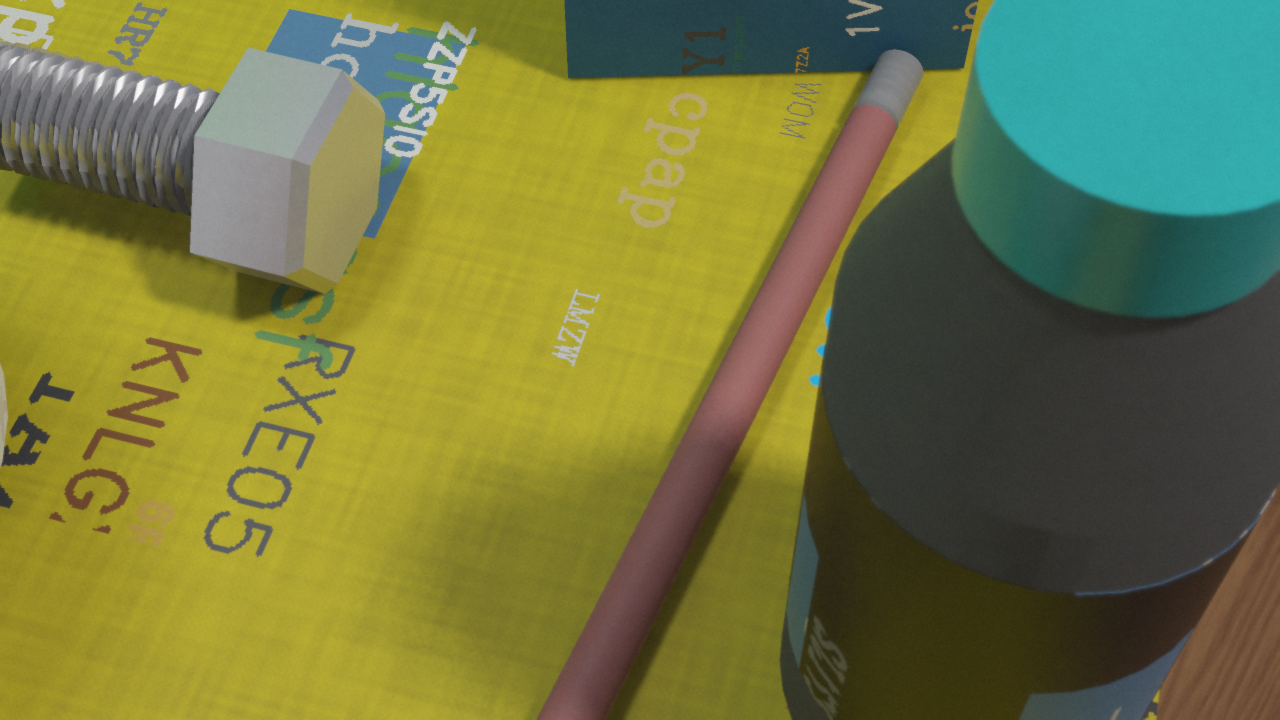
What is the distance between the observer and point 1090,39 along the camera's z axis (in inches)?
5.59

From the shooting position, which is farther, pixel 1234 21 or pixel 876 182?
pixel 876 182

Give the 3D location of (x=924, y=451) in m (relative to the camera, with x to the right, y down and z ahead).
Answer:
(0.026, 0.008, 0.158)

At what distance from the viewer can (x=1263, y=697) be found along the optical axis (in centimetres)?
90.1

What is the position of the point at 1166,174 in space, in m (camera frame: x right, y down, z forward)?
(0.040, -0.014, 0.134)

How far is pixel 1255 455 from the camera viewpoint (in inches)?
6.10

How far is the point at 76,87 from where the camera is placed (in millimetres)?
260

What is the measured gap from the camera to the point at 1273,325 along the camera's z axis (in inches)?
5.90

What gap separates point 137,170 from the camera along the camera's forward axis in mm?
256

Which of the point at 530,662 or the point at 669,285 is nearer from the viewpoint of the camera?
the point at 530,662

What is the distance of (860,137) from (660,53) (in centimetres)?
3.8

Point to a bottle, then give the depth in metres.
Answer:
[1050,377], 0.148 metres

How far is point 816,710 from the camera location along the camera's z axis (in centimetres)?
21.5

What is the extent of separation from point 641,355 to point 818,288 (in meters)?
0.03

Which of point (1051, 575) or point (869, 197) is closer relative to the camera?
point (1051, 575)

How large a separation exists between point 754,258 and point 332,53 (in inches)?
3.28

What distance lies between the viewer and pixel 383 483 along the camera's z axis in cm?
24.8
